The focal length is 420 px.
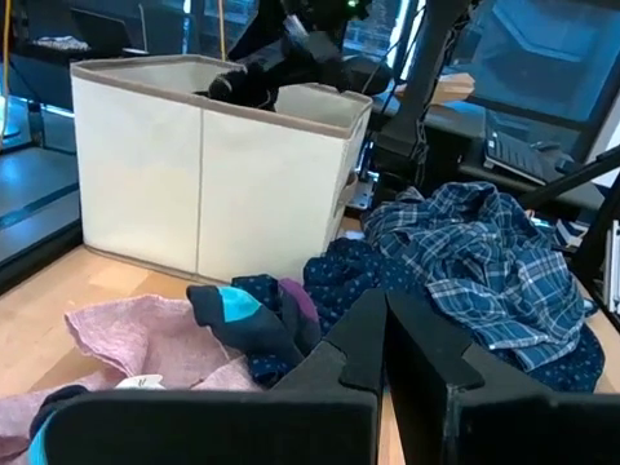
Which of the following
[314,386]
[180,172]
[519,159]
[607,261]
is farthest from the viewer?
[519,159]

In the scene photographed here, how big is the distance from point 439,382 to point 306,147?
1.179ft

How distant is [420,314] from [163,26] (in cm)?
368.4

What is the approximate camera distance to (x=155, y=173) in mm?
453

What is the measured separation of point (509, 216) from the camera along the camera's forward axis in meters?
0.623

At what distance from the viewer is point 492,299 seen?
0.473 metres

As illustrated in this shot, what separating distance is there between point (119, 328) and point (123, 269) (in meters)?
0.151

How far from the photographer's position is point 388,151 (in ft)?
2.199

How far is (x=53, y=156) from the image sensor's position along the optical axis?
3032 millimetres

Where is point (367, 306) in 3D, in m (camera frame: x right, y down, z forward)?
(0.012, 0.016, 0.089)

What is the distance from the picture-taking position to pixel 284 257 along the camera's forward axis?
0.469 m

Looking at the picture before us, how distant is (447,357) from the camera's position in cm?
6.6

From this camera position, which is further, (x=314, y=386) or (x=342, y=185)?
(x=342, y=185)

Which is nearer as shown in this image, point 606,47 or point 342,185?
point 342,185

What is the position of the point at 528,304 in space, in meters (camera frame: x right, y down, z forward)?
(0.272, 0.089, 0.502)

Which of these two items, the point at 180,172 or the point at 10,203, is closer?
the point at 180,172

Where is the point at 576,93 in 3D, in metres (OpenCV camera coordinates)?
(2.056, -1.071, 3.093)

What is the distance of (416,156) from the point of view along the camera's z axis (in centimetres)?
67.4

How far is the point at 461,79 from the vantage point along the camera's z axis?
1312 mm

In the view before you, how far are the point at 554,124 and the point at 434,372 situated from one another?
378.0cm

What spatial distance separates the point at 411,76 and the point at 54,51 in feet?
6.708

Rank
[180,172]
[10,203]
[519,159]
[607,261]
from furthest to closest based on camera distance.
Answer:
[10,203]
[519,159]
[607,261]
[180,172]

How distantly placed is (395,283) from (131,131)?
1.014 ft
